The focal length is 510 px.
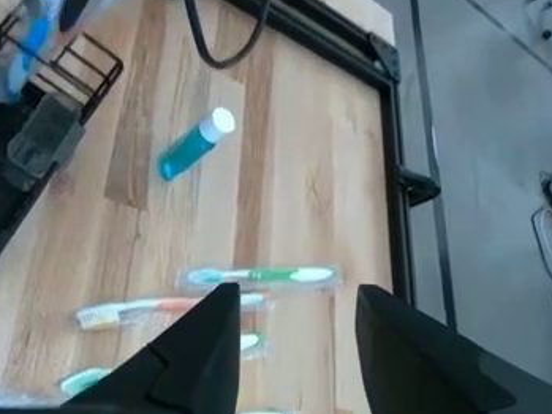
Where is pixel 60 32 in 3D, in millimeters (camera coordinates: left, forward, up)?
(123, 289, 100)

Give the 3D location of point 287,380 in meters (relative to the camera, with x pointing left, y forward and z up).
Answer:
(-0.010, 0.472, -0.160)

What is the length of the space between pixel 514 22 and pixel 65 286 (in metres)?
4.264

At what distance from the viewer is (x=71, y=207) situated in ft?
1.299

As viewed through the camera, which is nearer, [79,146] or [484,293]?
[79,146]

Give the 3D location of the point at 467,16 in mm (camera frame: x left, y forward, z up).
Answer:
(-1233, 3402, 1230)

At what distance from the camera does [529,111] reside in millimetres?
3509

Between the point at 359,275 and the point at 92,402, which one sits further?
the point at 359,275

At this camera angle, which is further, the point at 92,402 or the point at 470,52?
the point at 470,52

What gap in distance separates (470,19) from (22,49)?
3.597 m

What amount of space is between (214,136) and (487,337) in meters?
2.282

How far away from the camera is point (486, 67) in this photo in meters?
3.336

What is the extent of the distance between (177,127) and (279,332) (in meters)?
0.218

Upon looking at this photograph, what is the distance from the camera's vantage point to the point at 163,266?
1.415 feet

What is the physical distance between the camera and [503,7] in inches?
152.22

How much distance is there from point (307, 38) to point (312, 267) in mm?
299

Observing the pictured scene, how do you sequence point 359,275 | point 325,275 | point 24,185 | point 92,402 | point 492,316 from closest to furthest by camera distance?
1. point 92,402
2. point 24,185
3. point 325,275
4. point 359,275
5. point 492,316

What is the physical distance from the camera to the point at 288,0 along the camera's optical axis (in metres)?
0.654

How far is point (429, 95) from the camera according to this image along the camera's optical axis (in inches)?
108.67

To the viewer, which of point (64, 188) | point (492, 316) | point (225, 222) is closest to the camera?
point (64, 188)

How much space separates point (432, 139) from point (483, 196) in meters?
0.433

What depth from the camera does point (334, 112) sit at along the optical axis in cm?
65.6

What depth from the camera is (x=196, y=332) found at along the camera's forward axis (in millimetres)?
79
